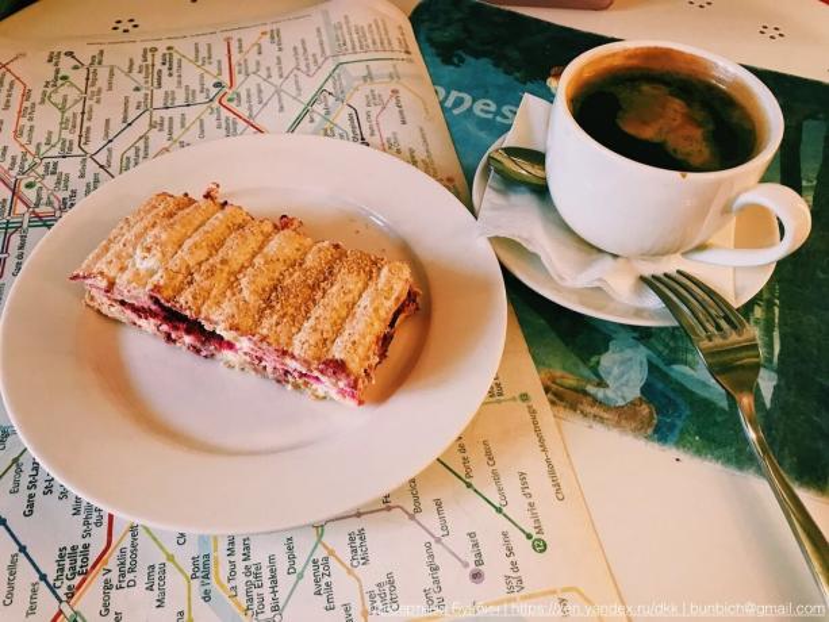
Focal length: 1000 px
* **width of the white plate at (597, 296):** 0.119 m.
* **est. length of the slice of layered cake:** 0.129 m.
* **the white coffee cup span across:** 0.089 m.
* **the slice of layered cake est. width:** 0.062 m.
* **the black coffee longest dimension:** 0.079 m.
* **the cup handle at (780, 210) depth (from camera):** 0.389 m.
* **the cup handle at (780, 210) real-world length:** 0.046 m.
